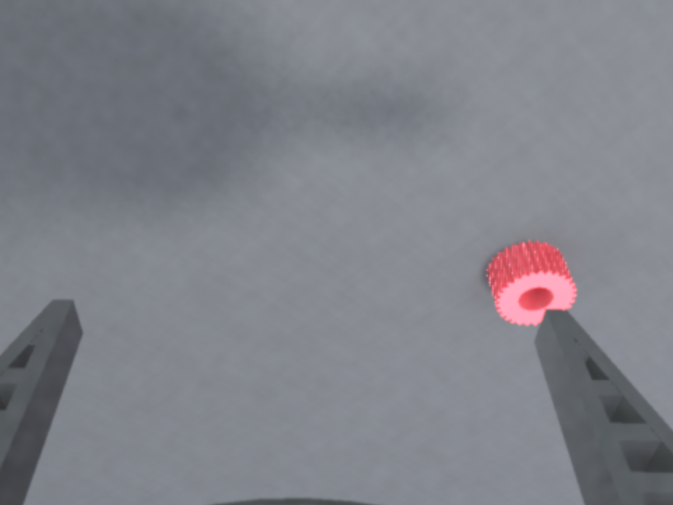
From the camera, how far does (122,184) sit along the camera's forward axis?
0.212 metres

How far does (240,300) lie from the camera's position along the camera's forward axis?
0.822 ft

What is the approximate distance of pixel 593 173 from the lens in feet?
0.705

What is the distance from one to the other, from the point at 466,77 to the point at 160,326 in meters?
0.150

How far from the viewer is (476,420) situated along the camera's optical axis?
30.9 centimetres

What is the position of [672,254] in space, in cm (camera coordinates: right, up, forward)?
(11.9, -0.1, 24.1)

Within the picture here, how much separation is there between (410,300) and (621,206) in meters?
0.080

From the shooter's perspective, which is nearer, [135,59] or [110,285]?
[135,59]

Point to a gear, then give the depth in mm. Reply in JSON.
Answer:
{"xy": [526, 274], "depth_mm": 225}

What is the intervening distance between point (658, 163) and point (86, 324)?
0.701 ft

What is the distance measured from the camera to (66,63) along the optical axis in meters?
0.182

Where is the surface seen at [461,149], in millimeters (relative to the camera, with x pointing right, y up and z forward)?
(39, 32, 207)

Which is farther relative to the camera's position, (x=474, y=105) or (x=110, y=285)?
(x=110, y=285)

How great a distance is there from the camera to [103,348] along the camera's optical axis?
0.878 feet

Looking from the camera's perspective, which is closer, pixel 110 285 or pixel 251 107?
pixel 251 107

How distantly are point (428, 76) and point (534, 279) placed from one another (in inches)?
3.17

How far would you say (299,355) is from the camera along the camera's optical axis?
0.274 meters

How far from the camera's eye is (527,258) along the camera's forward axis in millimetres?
228
